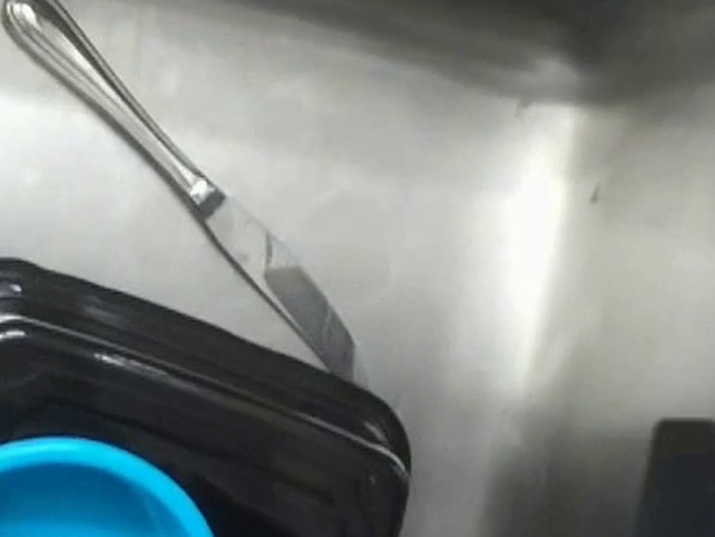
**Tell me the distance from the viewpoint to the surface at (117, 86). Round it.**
That's 47 cm.

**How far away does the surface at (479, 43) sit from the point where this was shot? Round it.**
The camera is 53 cm from the surface at (479, 43).

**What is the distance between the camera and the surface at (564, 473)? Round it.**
I'd estimate 52 cm.

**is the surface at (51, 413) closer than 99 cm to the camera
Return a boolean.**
True

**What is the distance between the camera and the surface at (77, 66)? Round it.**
I'd estimate 46 cm.

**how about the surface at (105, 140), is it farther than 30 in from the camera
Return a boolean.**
False

